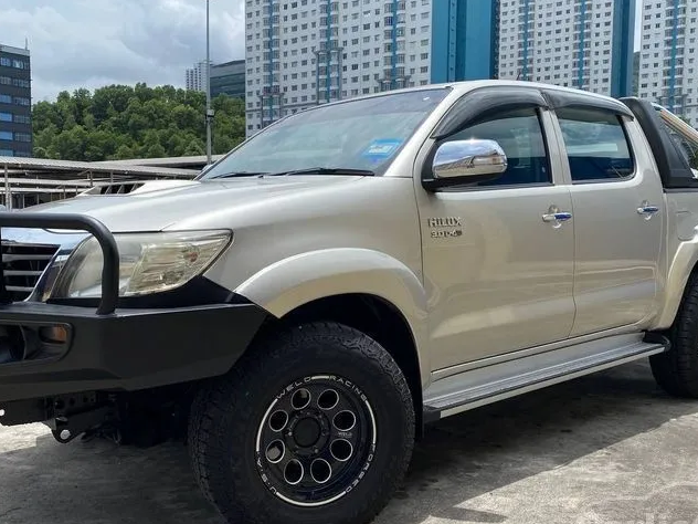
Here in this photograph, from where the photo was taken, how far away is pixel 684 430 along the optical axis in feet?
13.9

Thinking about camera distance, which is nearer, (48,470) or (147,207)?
(147,207)

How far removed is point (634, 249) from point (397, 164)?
1787 mm

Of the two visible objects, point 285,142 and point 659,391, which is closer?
point 285,142

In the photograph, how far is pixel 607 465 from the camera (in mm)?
3640

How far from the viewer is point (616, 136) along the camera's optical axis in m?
4.52

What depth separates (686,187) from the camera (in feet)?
15.7

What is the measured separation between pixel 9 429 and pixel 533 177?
322 centimetres

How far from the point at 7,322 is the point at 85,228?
1.30 ft

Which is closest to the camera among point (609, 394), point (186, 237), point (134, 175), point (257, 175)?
point (186, 237)

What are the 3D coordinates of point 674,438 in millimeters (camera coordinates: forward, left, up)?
(4082, -1705, -925)

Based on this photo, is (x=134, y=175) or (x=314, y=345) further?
(x=134, y=175)

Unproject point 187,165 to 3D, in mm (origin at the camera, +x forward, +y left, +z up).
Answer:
(55384, 11677, 6968)

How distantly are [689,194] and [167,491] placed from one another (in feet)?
11.5

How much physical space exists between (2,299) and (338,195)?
1.23m

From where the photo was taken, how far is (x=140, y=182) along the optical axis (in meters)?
3.45

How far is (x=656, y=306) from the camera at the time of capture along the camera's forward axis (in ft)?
14.7

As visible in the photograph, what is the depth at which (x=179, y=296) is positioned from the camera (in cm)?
242

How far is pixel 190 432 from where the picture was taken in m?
2.57

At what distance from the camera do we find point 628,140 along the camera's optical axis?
4574 millimetres

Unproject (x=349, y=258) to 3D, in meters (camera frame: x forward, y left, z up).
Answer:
(2.79, 0.00, 0.01)

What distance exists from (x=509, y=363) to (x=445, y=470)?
22.9 inches

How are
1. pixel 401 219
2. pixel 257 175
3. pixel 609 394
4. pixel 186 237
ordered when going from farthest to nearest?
pixel 609 394, pixel 257 175, pixel 401 219, pixel 186 237
